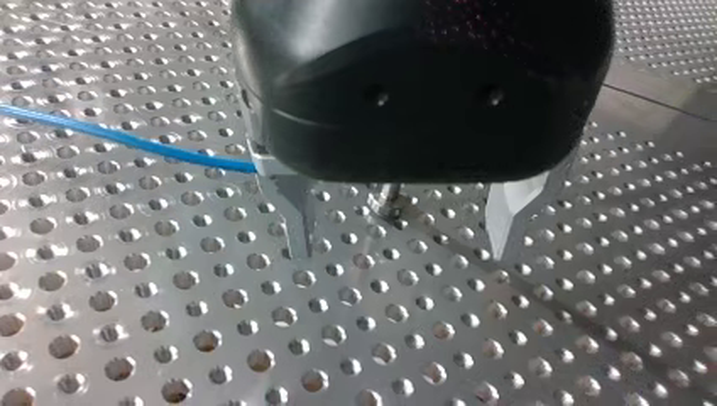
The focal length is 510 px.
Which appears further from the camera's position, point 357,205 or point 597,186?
point 597,186

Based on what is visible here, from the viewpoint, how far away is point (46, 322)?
0.173 metres

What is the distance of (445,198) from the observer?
0.262 metres

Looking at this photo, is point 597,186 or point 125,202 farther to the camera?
point 597,186

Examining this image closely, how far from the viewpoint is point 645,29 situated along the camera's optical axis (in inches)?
20.04

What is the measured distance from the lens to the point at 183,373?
17.1 centimetres

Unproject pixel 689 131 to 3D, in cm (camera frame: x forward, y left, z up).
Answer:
(37.7, -23.8, 6.1)

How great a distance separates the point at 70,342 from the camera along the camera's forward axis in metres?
0.171

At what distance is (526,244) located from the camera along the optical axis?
0.827 ft

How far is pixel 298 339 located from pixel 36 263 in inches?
3.89

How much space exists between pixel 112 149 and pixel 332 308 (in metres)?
0.126

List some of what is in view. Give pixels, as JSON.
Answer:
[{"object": "cable", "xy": [127, 139]}]

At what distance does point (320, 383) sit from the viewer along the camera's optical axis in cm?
17.9

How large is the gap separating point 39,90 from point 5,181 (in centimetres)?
6.6

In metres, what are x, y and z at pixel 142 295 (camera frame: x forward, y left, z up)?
(0.189, 0.080, -0.030)

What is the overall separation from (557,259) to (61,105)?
249 millimetres

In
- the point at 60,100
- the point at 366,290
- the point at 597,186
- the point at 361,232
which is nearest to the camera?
the point at 366,290

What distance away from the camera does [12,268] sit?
0.184 metres
